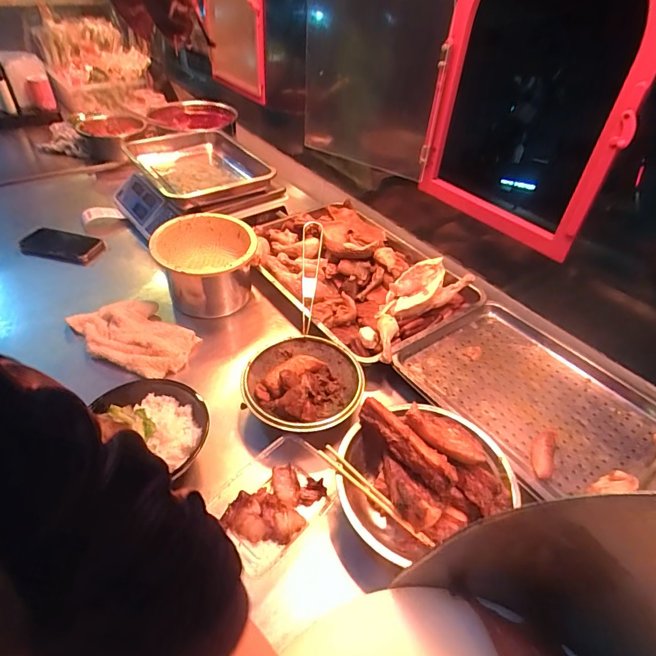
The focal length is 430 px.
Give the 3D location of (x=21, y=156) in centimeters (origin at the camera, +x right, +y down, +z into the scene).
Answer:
(-115.1, -64.5, 163.2)

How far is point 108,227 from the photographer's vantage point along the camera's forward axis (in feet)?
3.519

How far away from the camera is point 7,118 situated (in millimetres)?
1600

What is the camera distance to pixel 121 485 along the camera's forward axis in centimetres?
25.7

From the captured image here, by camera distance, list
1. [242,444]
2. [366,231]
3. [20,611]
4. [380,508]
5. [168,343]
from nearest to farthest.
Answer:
[20,611] → [380,508] → [242,444] → [168,343] → [366,231]

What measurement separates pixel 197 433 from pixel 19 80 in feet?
5.544

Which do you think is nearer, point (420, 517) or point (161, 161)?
point (420, 517)

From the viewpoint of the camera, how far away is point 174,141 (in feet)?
3.900

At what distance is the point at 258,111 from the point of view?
150.2cm

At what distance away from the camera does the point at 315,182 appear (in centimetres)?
125.8

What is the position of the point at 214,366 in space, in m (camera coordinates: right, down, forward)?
(-0.201, 0.069, 0.770)

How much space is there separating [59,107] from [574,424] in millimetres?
1871

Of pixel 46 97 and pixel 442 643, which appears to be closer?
pixel 442 643

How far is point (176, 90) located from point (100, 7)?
359 millimetres

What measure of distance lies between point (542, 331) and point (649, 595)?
520 millimetres

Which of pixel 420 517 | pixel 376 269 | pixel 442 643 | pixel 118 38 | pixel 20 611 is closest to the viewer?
pixel 20 611

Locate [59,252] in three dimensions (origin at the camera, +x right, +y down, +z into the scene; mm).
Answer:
(-595, -167, 964)

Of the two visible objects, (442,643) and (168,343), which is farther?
(168,343)

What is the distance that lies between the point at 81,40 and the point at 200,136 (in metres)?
0.833

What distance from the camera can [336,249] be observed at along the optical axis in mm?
934

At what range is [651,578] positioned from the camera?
342 millimetres

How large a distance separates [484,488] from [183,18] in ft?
2.928

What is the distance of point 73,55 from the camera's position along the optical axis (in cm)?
156.5
